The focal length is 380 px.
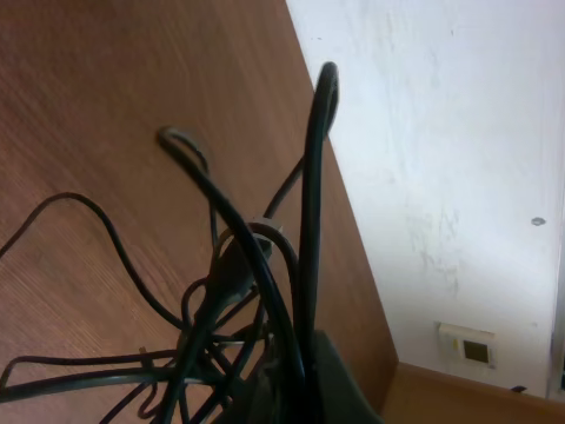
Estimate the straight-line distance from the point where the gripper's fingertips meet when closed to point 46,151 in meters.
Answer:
0.315

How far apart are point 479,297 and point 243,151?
1.903 ft

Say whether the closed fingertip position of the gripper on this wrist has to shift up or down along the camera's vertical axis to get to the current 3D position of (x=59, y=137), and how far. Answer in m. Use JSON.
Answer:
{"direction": "up", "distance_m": 0.096}

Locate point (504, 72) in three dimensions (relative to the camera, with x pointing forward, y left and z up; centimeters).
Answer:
(47.5, -28.9, 18.2)

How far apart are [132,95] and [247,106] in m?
0.168

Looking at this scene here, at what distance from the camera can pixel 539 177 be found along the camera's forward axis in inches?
21.13

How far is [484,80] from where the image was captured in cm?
49.4

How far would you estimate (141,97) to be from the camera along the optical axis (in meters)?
0.389

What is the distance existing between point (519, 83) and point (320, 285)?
445 millimetres

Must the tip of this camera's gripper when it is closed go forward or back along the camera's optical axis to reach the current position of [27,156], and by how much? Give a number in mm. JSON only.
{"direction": "forward", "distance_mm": 220}

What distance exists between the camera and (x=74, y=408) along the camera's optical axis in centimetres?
35.6

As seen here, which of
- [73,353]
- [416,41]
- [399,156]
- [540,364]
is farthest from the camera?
[540,364]

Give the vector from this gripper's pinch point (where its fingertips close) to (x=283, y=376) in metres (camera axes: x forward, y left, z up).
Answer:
(-0.026, 0.006, 0.004)

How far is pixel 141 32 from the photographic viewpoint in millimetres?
385

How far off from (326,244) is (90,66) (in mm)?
474

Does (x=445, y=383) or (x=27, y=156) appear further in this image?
(x=445, y=383)

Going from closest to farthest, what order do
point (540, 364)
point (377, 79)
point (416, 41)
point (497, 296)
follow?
point (416, 41)
point (377, 79)
point (497, 296)
point (540, 364)

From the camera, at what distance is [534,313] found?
71.0cm

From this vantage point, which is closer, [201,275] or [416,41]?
[201,275]

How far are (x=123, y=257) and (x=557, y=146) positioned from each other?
564 mm

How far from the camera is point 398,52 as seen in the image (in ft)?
1.740

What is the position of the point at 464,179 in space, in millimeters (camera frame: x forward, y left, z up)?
(603, -298, 53)

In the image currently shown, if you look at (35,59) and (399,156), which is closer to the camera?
(35,59)

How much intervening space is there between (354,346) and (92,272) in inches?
24.63

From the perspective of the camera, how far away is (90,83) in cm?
34.9

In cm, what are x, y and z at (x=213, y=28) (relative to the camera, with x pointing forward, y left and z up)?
(45.7, 8.0, 21.6)

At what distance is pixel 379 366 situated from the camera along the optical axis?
3.151 ft
